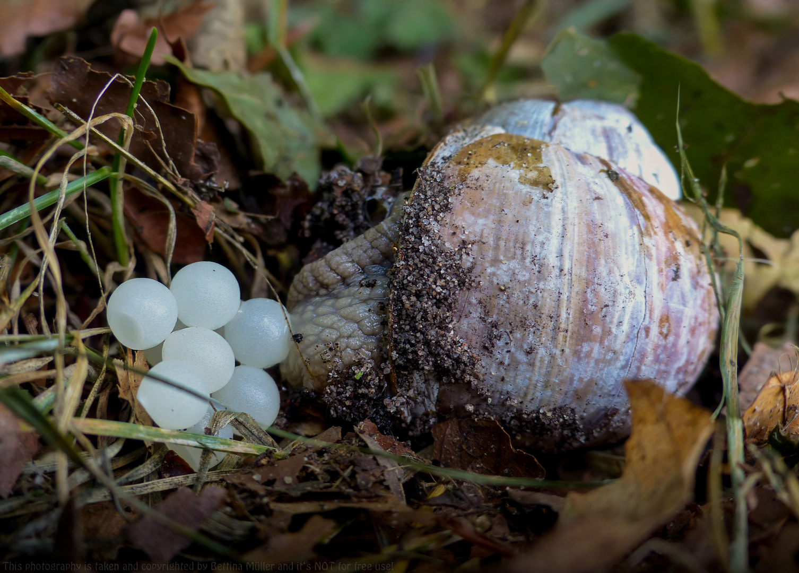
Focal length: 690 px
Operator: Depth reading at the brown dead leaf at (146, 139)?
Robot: 8.4 cm
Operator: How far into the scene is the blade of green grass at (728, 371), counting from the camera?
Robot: 7.4 cm
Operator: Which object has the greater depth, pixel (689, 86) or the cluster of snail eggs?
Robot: Pixel (689, 86)
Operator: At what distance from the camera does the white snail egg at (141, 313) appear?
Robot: 7.4 cm
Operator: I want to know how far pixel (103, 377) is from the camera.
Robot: 7.8 cm
